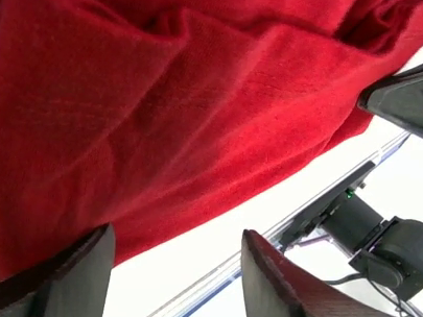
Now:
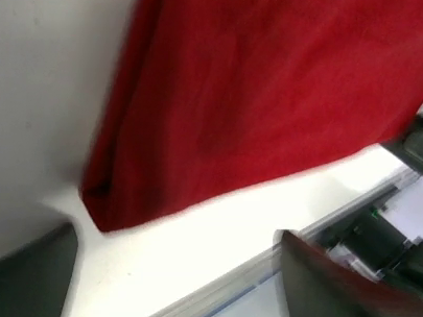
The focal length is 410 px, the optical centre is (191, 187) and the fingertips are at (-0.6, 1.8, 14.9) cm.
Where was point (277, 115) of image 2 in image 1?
[187, 178]
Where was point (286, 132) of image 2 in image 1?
[207, 184]
